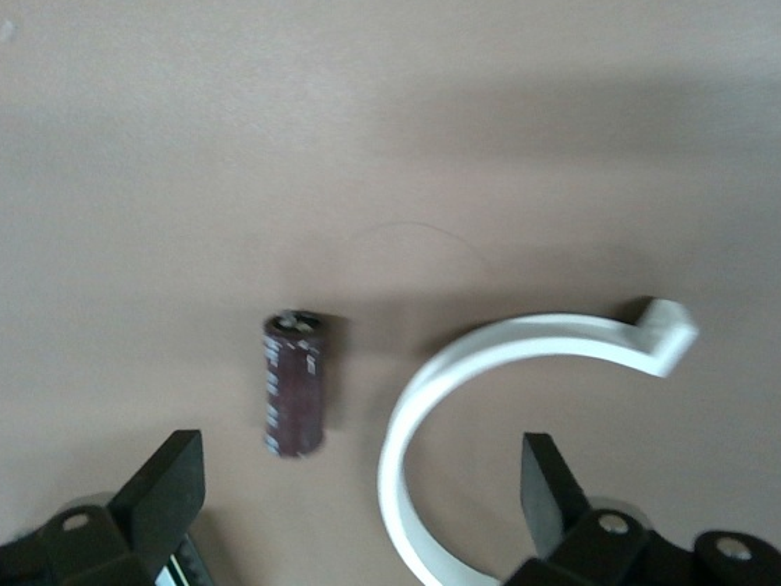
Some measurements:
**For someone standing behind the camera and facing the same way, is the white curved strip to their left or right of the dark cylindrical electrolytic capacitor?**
right

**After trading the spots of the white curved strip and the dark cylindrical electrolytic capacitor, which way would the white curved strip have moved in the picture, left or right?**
left

